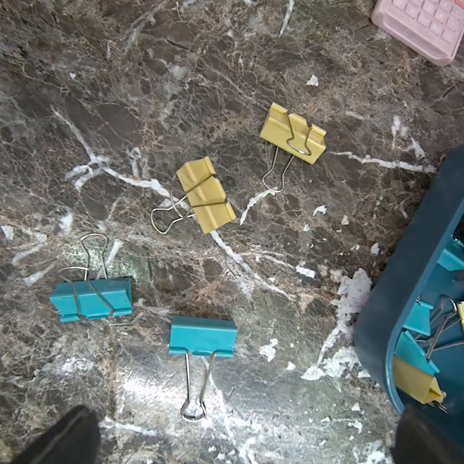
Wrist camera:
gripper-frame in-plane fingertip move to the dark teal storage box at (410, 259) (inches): right 5.0 and down 1.0
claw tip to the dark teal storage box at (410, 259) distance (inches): 7.6
